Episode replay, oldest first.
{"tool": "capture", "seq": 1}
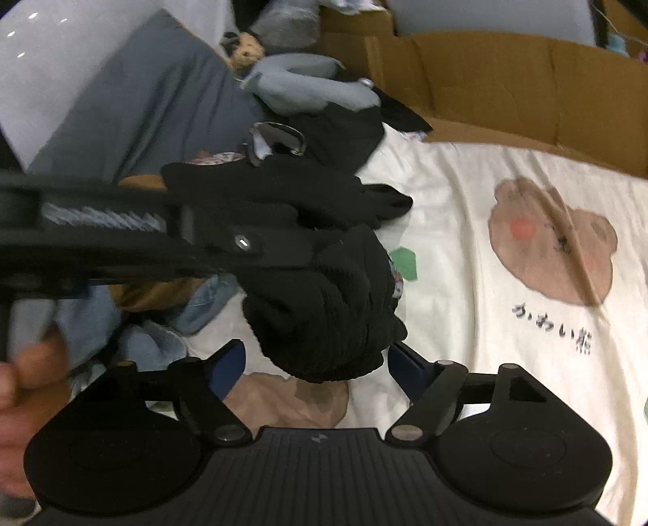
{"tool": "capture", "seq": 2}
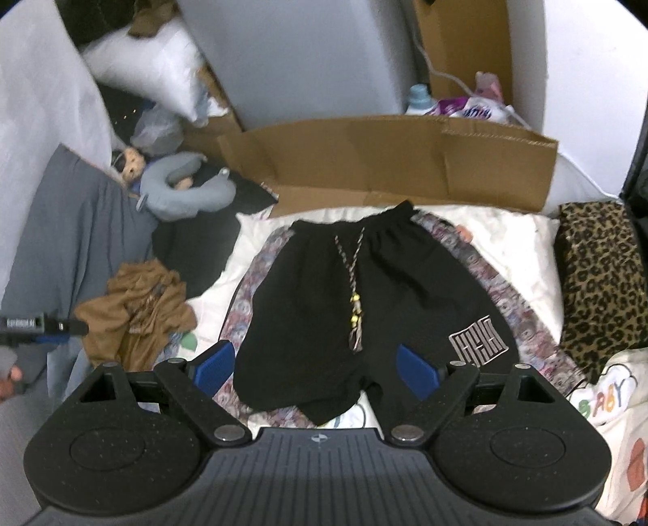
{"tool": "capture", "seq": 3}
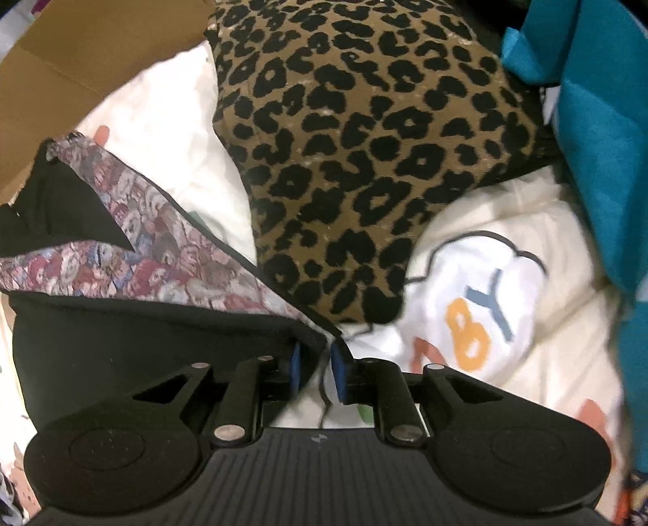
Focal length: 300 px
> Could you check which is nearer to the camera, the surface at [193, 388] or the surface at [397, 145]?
the surface at [193, 388]
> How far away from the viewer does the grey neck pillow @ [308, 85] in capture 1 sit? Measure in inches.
approximately 19.3 in
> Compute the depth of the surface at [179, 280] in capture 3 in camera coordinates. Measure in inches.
approximately 7.7 in
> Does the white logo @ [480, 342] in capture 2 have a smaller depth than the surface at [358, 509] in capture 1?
no
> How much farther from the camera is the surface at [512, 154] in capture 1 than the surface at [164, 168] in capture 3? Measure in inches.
6.8 in
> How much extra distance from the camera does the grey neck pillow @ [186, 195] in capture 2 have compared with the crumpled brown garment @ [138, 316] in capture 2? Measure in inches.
approximately 4.3 in
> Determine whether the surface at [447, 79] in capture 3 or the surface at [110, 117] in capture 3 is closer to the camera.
the surface at [447, 79] in capture 3
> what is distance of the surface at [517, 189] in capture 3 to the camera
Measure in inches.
approximately 6.8 in
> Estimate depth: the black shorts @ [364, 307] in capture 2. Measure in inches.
approximately 22.2 in
